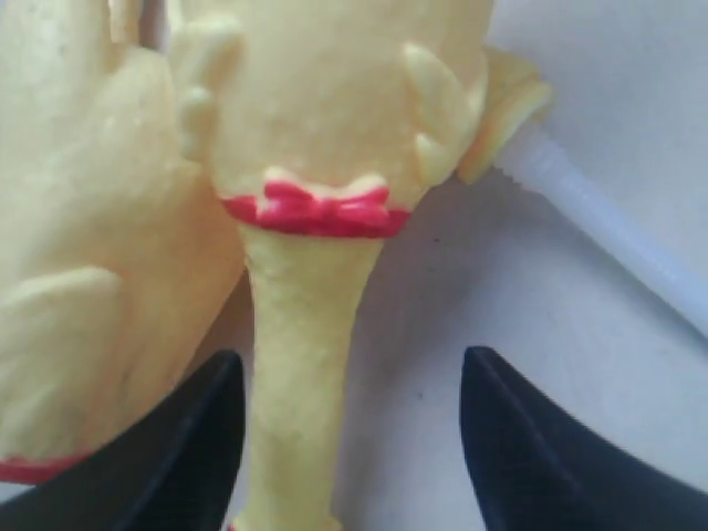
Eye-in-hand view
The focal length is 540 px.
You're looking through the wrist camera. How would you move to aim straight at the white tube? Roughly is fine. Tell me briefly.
About 6 centimeters right and 3 centimeters up.
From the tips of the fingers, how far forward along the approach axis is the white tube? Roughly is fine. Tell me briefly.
Approximately 8 centimeters.
